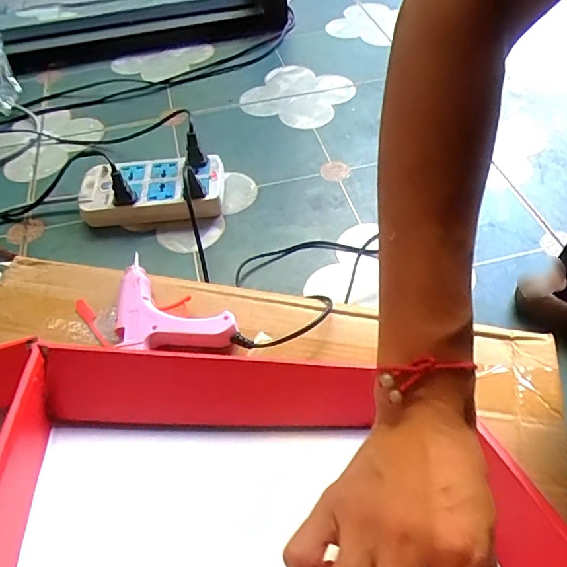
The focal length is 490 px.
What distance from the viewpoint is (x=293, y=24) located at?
2.993 ft

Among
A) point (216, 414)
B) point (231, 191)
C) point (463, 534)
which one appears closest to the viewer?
point (463, 534)

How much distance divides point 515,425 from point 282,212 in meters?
0.352

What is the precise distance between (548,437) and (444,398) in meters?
0.171

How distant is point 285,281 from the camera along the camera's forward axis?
0.539 meters

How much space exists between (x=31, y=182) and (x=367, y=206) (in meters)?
0.464

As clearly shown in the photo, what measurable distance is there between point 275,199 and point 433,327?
40.4 cm

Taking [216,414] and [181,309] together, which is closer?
[216,414]

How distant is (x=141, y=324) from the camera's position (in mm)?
427

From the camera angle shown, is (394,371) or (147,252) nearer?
(394,371)

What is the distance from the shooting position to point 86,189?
1.992 feet

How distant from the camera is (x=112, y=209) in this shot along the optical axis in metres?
0.589

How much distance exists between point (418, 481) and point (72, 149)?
2.242ft

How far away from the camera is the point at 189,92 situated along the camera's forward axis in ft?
2.713

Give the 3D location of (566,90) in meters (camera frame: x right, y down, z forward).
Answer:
(0.459, -0.313, 0.799)

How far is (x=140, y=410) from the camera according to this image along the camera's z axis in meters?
0.302

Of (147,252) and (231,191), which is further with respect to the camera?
(231,191)

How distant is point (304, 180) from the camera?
644 millimetres

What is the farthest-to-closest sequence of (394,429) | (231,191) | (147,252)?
(231,191) → (147,252) → (394,429)

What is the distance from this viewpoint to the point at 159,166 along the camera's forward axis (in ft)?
2.045

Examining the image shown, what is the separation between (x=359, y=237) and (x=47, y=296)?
33.8 cm

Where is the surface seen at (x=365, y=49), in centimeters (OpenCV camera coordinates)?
(14.0, -40.1, 84.3)

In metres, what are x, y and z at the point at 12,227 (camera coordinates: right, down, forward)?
(-0.335, -0.069, 0.610)
